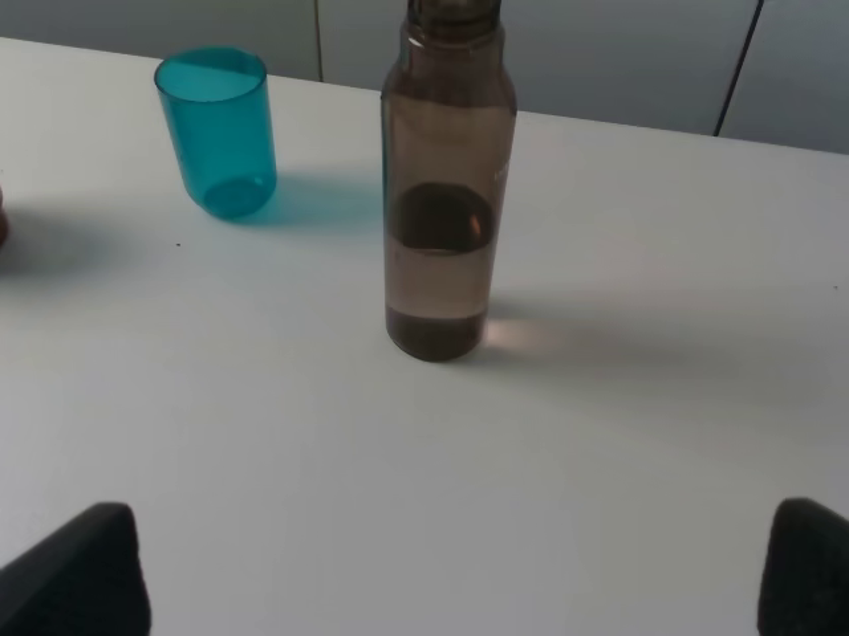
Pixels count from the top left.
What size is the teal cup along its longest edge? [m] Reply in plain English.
At full length, the teal cup measures close to 0.115 m.
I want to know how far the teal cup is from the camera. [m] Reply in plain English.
In camera coordinates, the teal cup has a depth of 0.522 m.
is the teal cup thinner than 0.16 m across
Yes.
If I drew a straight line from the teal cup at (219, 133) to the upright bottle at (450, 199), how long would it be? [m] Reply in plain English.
The Euclidean distance from the teal cup to the upright bottle measures 0.200 m.
